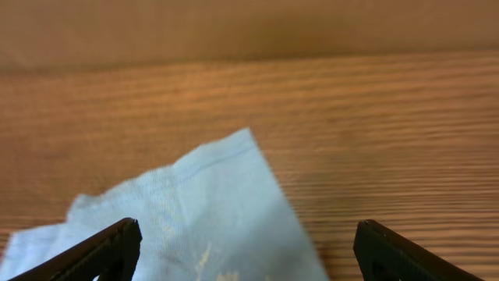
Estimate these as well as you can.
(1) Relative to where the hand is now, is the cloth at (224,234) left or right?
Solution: It's left for the cloth at (224,234).
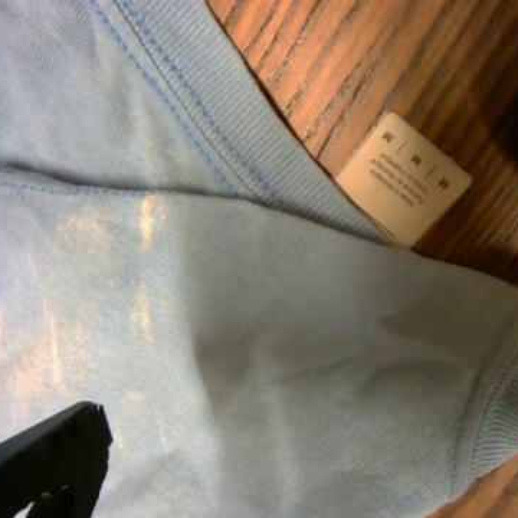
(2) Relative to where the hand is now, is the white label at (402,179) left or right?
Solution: It's right for the white label at (402,179).
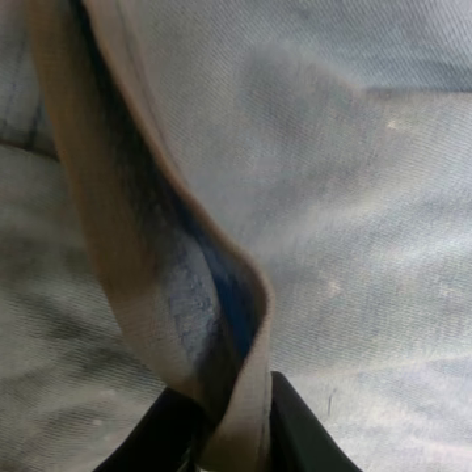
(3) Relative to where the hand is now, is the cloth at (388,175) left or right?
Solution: It's right for the cloth at (388,175).
